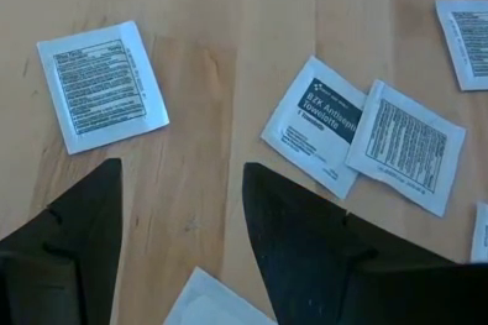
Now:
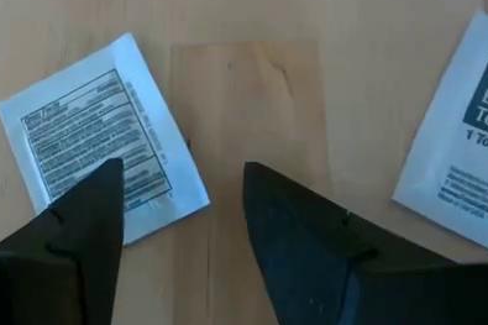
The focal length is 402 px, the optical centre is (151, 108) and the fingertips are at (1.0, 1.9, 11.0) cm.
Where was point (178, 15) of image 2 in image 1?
[162, 18]
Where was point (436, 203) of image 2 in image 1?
[280, 142]
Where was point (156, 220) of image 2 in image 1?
[135, 130]
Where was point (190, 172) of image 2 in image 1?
[160, 105]
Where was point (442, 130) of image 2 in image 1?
[288, 107]
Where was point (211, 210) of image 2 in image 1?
[167, 129]
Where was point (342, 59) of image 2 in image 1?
[247, 64]
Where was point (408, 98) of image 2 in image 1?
[275, 89]
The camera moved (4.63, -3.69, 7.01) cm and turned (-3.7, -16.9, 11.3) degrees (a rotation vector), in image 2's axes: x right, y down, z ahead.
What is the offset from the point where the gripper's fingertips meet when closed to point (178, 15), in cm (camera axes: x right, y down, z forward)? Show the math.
Same point in image 1: (162, 18)
Lens distortion: small
Corrected for the turn = (162, 18) rotated by (3.7, 16.9, -11.3) degrees = (263, -27)
Disparity in x = 263 − 178 = 85 px
Pixels from centre = 263 − 151 = 112 px
Depth = (focal length × move right − pixels from centre × move ahead) ÷ disparity = (402 × 4.63 − 112 × 7.01) ÷ 85 = (1861.26 − 785.12) ÷ 85 = 1076.14 ÷ 85 = 12.7 cm
Right of the camera = (x − centre x) × depth ÷ focal length = (178 − 151) × 12.7 ÷ 402 = 0.9 cm
Down from the camera = (y − centre y) × depth ÷ focal length = (15 − 108) × 12.7 ÷ 402 = -2.9 cm
From the fingertips = (right, down, depth) − fingertips = (0.9, -2.9, 12.7) − (1.0, 1.9, 11.0) = (-0.1, -4.8, 1.7) cm
Between the fingers? no
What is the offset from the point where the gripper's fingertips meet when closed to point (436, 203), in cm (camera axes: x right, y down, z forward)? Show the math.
Same point in image 1: (280, 142)
Lens distortion: small
Corrected for the turn = (280, 142) rotated by (3.7, 16.9, -11.3) degrees = (431, 76)
Disparity in y = 76 − 203 = -127 px
Pixels from centre = 76 − 108 = -32 px
Depth = (focal length × move down − pixels from centre × move ahead) ÷ disparity = (402 × (-3.69) − (-32) × 7.01) ÷ (-127) = (-1483.38 − (-224.32)) ÷ (-127) = -1259.06 ÷ (-127) = 9.9 cm
Right of the camera = (x − centre x) × depth ÷ focal length = (436 − 151) × 9.9 ÷ 402 = 7.0 cm
Down from the camera = (y − centre y) × depth ÷ focal length = (203 − 108) × 9.9 ÷ 402 = 2.3 cm
From the fingertips = (right, down, depth) − fingertips = (7.0, 2.3, 9.9) − (1.0, 1.9, 11.0) = (6.0, 0.4, -1.1) cm
Between the fingers? no
